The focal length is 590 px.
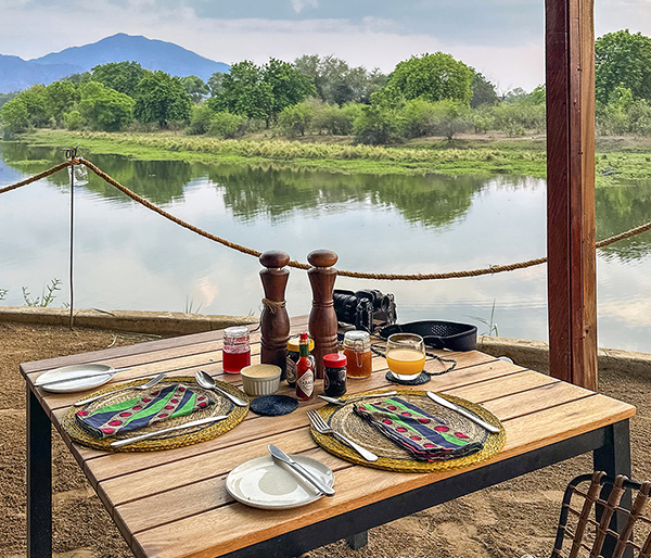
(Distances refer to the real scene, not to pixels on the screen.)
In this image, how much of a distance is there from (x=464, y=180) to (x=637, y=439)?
166 inches

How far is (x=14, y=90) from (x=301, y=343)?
6.39 meters

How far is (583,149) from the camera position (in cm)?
204

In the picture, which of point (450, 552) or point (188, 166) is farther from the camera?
point (188, 166)

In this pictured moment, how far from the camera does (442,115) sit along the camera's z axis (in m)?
5.04

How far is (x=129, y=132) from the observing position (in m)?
6.27

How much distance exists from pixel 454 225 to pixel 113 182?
21.2 feet

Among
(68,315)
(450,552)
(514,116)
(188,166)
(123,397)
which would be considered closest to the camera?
(123,397)

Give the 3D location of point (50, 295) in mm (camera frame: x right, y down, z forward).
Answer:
(-2117, 129, 4578)

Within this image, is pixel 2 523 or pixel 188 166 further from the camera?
pixel 188 166

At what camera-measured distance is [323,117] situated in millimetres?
5789

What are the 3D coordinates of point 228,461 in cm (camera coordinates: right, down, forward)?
(-15, 29, 95)

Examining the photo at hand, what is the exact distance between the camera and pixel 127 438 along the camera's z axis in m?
1.02

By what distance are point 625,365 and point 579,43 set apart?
5.25 ft

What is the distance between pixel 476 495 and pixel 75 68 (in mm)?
6845

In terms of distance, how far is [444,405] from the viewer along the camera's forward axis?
1146 millimetres

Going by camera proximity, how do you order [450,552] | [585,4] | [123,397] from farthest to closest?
[585,4], [450,552], [123,397]

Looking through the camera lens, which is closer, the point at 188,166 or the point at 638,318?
the point at 638,318

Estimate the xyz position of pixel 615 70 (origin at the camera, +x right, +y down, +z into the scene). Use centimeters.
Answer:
(202, -145, 413)

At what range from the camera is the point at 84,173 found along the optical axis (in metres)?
3.41

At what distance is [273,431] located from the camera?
3.47ft

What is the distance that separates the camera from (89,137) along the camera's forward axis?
6180 millimetres

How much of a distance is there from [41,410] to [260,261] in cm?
59
